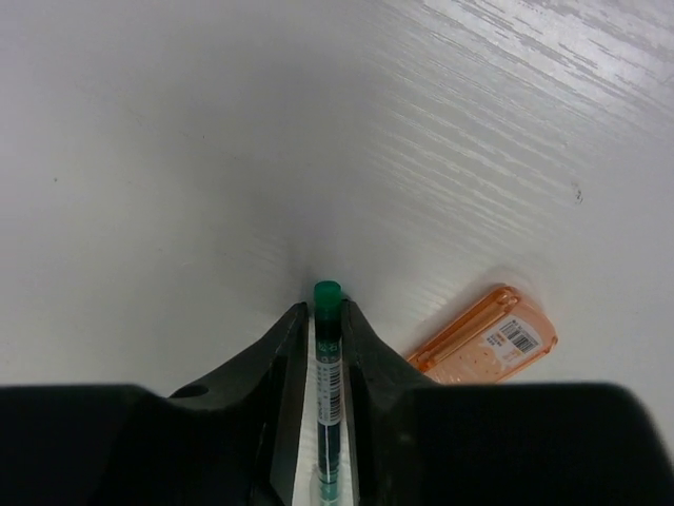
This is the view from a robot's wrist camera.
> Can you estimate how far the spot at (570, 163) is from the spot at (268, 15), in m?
I get 0.100 m.
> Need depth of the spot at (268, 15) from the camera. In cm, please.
It's about 11.5 cm away.
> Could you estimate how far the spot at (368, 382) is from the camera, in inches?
Around 3.0 in.
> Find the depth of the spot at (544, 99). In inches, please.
It's about 4.7 in away.
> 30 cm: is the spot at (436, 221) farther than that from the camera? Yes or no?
no
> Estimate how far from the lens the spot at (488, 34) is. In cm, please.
I'd say 11.4 cm.
